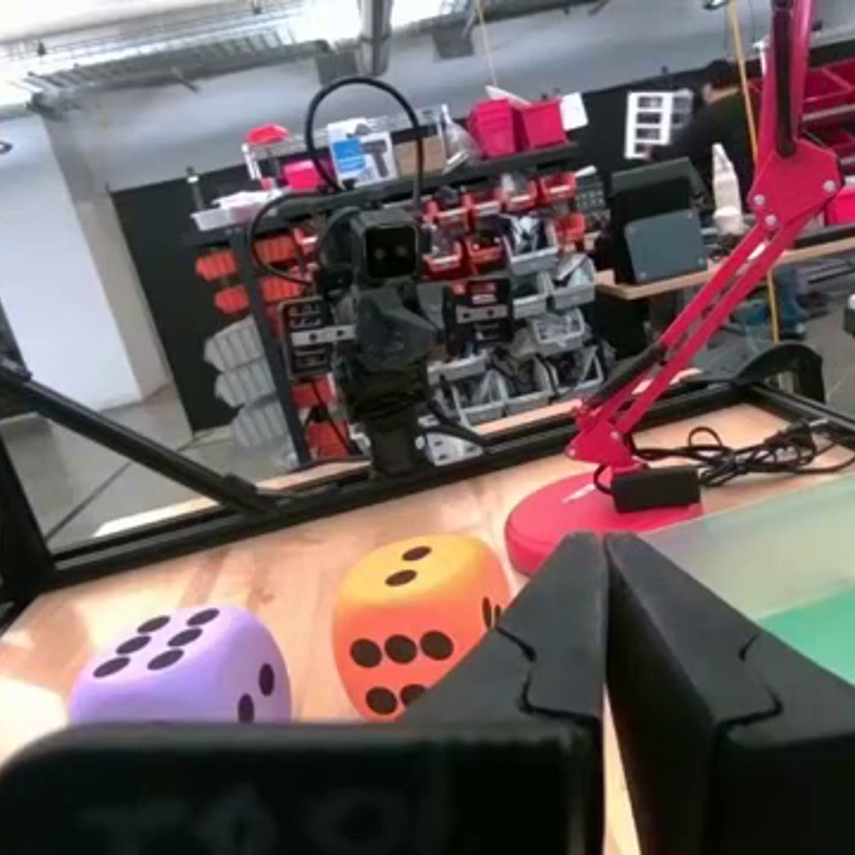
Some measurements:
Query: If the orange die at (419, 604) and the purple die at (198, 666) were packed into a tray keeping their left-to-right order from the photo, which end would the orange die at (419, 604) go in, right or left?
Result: Right
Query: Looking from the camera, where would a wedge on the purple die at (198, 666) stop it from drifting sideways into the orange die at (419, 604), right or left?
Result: Right
